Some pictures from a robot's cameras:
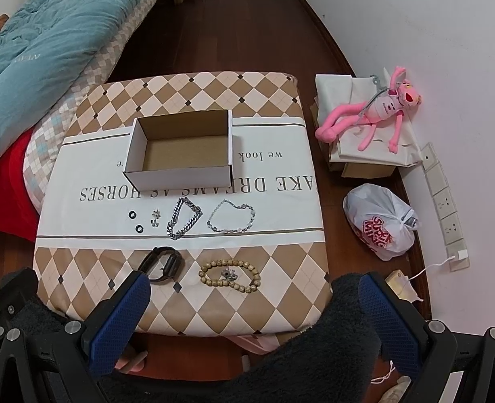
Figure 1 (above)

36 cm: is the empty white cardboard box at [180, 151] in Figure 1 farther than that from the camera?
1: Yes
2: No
1
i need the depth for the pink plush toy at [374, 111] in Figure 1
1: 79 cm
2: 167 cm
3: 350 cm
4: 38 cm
1
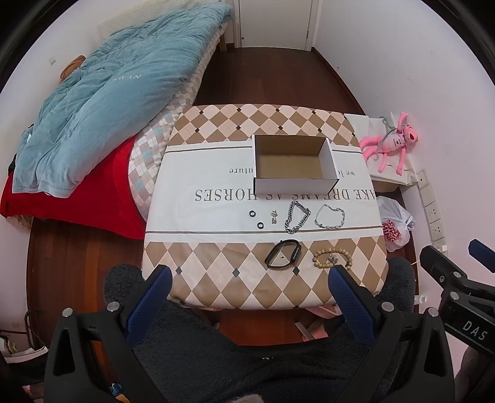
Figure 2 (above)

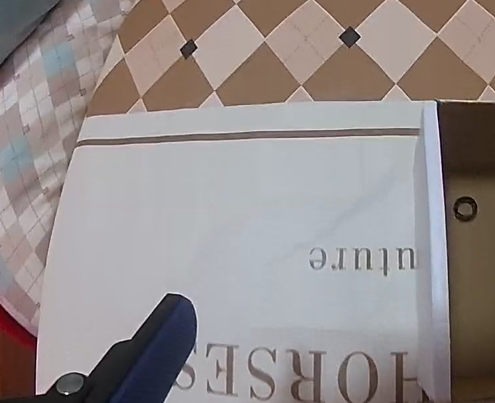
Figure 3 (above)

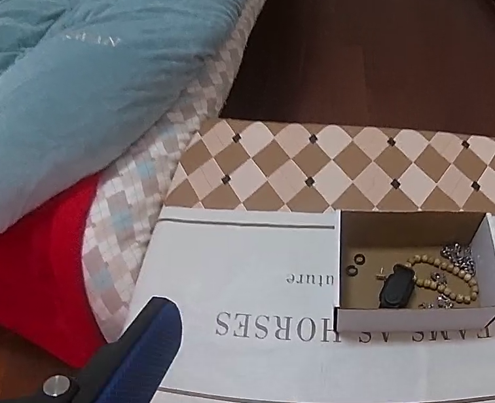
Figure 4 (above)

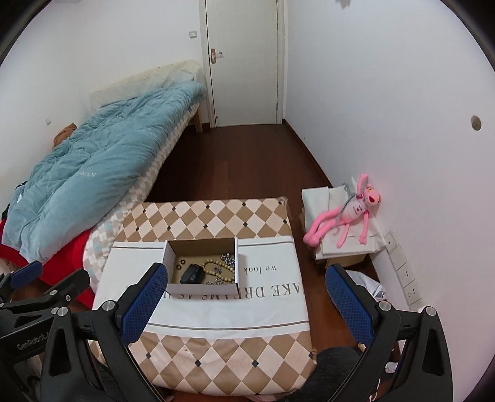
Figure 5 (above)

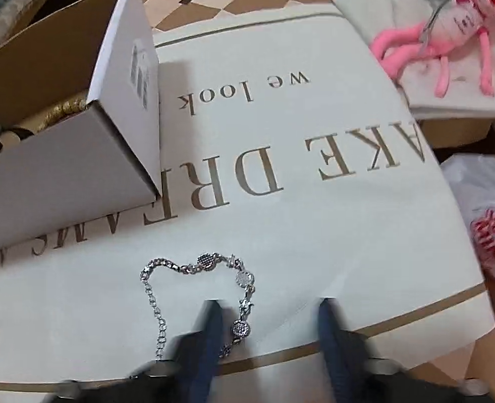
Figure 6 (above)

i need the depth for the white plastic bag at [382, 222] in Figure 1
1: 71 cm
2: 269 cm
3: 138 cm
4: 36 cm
1
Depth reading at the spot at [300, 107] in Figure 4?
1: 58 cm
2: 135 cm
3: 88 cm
2
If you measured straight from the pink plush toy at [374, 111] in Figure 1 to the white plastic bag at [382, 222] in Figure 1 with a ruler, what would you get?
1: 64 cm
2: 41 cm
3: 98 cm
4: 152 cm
2
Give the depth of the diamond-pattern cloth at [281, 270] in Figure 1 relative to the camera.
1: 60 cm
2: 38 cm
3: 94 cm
2
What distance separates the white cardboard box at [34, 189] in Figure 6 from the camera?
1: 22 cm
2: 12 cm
2
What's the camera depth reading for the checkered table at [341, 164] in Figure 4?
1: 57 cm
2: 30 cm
1
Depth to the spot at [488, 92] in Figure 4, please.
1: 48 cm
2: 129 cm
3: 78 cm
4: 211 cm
2
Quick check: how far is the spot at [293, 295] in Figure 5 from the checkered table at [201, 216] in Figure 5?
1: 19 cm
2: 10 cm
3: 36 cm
3
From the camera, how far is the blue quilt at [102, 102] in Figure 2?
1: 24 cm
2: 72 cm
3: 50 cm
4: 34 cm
4
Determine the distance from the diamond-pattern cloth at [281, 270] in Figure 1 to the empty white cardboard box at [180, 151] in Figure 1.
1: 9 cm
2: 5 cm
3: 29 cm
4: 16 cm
3
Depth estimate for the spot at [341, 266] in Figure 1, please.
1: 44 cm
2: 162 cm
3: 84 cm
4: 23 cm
3
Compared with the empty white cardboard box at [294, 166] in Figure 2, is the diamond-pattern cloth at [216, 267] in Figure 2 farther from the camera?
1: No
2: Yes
1
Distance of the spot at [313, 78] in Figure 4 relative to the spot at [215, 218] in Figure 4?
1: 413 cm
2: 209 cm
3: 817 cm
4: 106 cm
4
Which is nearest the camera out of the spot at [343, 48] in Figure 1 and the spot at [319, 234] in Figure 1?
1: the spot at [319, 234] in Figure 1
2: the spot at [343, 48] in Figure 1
1
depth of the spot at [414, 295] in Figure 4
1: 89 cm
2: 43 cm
2
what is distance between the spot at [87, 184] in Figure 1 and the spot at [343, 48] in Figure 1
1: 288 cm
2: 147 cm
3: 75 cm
2
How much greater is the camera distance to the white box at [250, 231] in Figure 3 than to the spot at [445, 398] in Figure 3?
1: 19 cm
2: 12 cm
2
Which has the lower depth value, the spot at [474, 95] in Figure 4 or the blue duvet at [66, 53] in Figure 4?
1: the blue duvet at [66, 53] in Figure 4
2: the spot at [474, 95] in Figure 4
1
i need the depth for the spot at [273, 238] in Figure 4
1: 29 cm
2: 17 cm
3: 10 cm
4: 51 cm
4
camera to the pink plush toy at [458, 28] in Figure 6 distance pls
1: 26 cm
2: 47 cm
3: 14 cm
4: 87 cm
2
